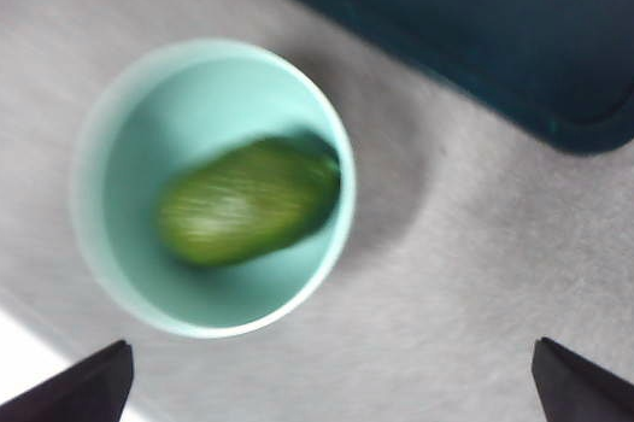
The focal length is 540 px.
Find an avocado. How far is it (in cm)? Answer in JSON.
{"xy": [247, 199], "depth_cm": 22.9}
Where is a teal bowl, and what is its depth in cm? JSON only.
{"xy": [197, 113], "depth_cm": 25.8}
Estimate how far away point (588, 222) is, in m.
0.238
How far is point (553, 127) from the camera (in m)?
0.240
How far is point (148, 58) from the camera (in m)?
0.295
